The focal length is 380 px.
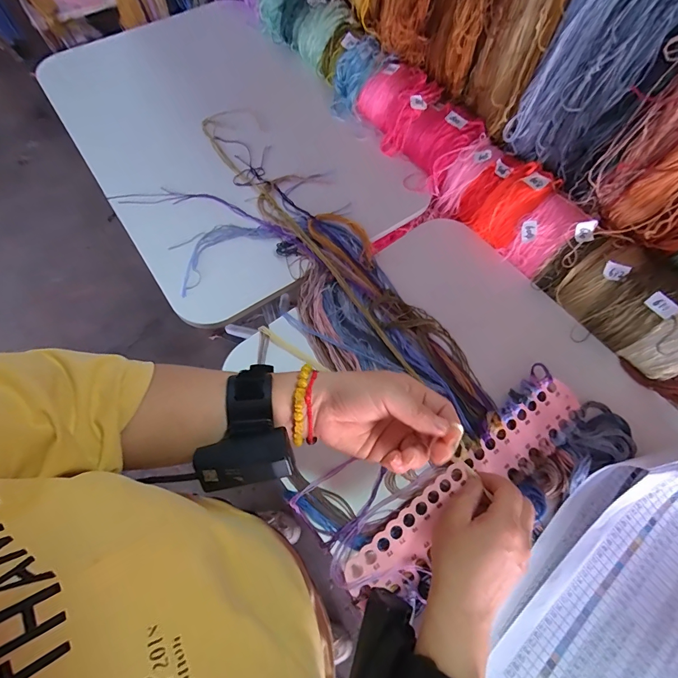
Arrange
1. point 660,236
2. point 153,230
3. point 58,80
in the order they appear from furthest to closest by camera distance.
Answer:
point 58,80 → point 153,230 → point 660,236

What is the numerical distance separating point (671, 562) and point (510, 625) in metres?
0.169

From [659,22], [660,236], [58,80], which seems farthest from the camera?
[58,80]

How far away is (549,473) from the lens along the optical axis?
1.224 ft

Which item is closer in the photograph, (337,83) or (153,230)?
(153,230)

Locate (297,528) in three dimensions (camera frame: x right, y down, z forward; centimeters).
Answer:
(-12.9, 58.3, 116.0)

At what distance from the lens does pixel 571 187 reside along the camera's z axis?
0.420 metres

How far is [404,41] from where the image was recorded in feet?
1.590

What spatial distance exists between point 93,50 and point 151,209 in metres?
0.347

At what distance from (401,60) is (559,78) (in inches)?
8.54

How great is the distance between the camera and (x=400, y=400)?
11.03 inches

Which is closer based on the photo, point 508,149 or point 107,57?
point 508,149

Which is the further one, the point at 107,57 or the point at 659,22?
the point at 107,57

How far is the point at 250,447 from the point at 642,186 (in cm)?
45.3

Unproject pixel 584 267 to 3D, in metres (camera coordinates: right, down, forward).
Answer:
(0.275, -0.080, 0.421)

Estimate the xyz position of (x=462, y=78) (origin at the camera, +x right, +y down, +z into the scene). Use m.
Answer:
(0.156, -0.328, 0.474)

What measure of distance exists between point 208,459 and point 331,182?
39.2 centimetres

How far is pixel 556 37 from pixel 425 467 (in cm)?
44.1

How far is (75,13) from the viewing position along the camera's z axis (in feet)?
3.476

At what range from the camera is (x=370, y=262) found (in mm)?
463

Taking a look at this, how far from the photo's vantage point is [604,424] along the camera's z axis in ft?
1.299

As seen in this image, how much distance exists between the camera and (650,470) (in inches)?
14.06

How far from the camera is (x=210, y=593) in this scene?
210mm
